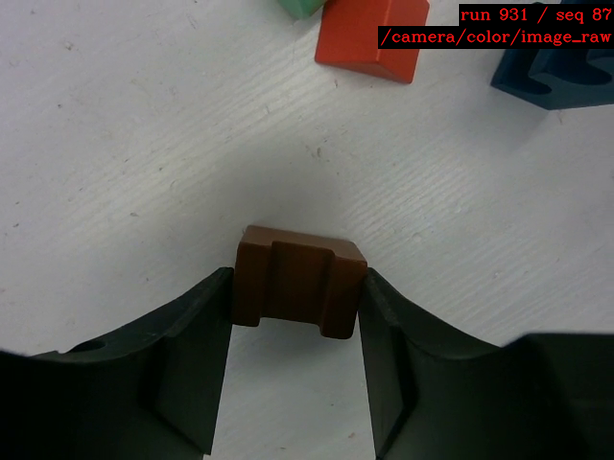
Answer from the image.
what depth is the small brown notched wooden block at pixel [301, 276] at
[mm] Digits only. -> 140
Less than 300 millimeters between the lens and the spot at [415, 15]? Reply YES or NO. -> YES
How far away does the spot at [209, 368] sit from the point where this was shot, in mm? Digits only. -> 114
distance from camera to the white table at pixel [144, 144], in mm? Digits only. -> 147
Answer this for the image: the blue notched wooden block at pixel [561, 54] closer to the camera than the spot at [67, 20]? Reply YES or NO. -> YES
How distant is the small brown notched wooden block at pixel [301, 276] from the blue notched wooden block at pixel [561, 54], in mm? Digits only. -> 111
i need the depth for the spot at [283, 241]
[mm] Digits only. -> 137
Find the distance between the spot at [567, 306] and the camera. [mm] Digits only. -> 184
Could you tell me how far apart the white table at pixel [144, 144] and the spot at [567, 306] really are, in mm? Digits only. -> 209
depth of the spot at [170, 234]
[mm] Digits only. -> 156
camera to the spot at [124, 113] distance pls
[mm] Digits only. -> 144
